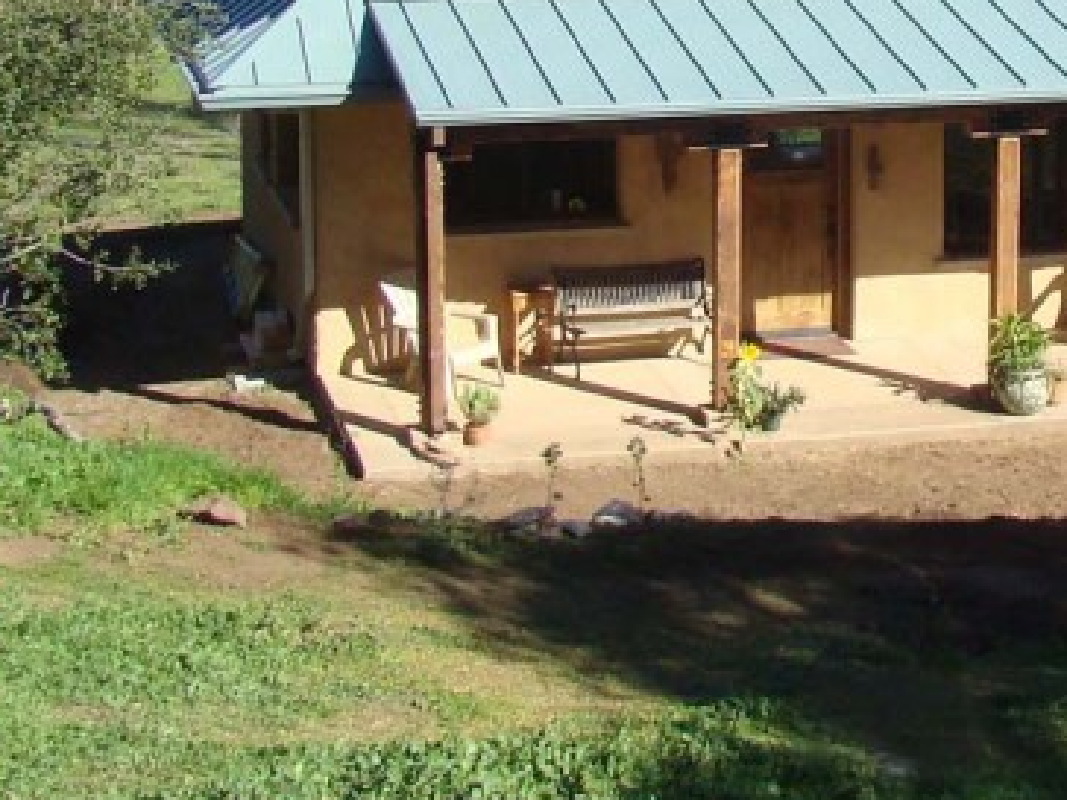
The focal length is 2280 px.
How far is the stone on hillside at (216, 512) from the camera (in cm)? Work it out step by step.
Edges: (182, 511), (249, 523)
True span: about 38.1 cm
Apparent span = sqrt((249 - 182)^2 + (523 - 511)^2) = 68 px
Distance from the camera = focal length * true span / apparent span = 2280 * 38.1 / 68 = 1277.5 cm
